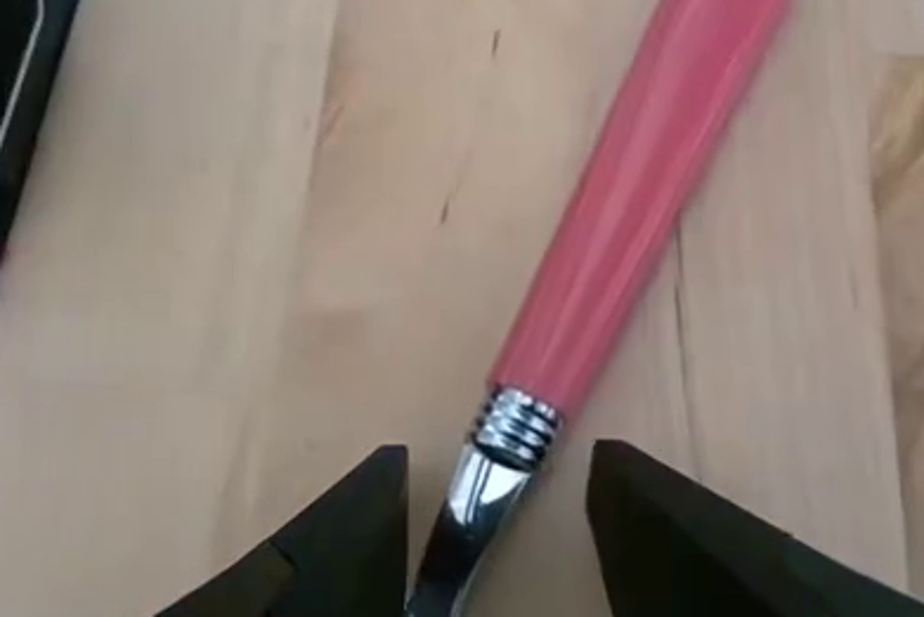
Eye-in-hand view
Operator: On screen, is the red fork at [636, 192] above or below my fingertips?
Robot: Above
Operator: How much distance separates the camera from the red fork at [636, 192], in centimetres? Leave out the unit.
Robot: 10.3
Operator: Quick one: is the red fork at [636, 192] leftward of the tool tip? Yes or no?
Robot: No
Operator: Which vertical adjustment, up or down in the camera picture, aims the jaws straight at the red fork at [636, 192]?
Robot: up
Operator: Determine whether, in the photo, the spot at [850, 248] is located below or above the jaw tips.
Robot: Above
